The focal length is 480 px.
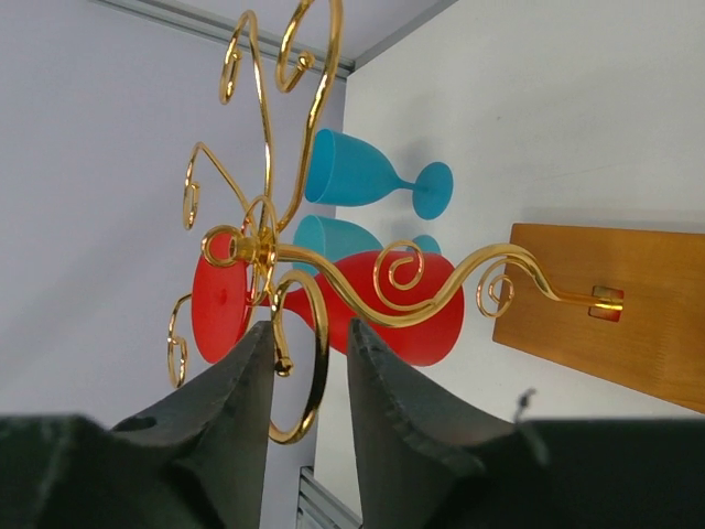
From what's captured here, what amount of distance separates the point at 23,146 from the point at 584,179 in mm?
691

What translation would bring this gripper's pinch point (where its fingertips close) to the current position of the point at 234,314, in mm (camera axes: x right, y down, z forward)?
(-49, 7, 94)

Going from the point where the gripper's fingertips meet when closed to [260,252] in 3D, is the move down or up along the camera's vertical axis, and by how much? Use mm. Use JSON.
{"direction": "up", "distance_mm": 25}

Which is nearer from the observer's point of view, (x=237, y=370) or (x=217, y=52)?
(x=237, y=370)

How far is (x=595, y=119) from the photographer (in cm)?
44.3

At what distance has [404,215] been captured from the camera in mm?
668

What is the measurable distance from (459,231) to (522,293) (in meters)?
0.13

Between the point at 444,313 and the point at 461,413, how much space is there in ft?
0.78

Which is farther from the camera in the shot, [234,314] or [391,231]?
[391,231]

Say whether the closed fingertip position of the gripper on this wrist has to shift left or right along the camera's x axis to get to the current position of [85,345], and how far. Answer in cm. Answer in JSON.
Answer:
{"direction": "left", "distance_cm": 37.6}

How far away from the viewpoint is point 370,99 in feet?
2.53

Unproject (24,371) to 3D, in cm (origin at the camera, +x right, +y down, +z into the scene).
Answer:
(-45.6, 15.0, 62.2)

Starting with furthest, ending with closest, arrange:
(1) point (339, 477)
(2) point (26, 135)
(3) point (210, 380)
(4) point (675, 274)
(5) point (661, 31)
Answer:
(1) point (339, 477) > (2) point (26, 135) > (5) point (661, 31) > (4) point (675, 274) > (3) point (210, 380)

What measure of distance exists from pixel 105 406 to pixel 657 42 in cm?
77.5

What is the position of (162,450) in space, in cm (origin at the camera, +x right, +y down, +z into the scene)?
(-1.7, 1.6, 4.0)

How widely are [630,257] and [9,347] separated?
2.408 ft

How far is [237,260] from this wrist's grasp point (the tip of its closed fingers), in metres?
0.10

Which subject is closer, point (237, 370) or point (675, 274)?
point (237, 370)

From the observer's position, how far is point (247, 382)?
0.09 m

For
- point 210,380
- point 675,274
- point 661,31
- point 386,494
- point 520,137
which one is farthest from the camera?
point 520,137

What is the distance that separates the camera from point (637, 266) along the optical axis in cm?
37.9

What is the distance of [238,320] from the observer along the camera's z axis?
0.24 metres

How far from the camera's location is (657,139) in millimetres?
397

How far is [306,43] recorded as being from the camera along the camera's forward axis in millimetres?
791

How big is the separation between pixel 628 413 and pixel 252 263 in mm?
334

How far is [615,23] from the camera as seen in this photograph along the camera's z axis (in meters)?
0.44

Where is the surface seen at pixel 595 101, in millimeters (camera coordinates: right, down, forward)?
(217, -146, 444)
